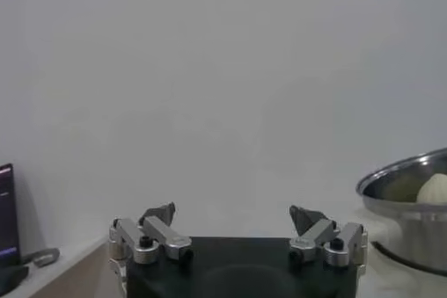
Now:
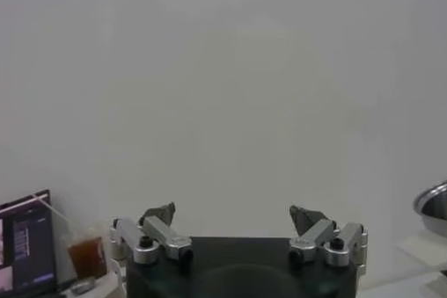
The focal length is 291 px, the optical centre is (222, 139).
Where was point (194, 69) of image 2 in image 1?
[165, 49]
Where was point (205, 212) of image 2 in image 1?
[171, 190]
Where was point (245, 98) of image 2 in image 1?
[215, 80]
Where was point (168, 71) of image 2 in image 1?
[138, 49]
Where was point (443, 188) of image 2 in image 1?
[384, 173]
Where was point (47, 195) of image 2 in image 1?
[10, 169]
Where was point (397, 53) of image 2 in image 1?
[360, 44]
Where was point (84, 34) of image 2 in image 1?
[50, 5]
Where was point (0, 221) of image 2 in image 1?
out of view
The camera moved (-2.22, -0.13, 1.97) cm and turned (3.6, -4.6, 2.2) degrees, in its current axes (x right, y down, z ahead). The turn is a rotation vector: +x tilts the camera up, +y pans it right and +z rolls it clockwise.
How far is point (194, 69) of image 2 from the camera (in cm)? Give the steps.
Match in image 1: (165, 49)
Lens distortion: small
With the camera's turn undone = (165, 49) rotated by (-3.6, 4.6, -2.2) degrees = (187, 71)
Parallax in x = 187 - 194 = -7 px, too small to triangulate
Depth by eye: about 71.9 cm
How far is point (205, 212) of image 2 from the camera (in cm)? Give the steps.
Match in image 1: (171, 190)
Lens distortion: small
With the camera's turn undone = (171, 190) rotated by (-3.6, 4.6, -2.2) degrees = (197, 210)
Parallax in x = 197 - 205 = -8 px, too small to triangulate
Depth by eye: about 70.0 cm
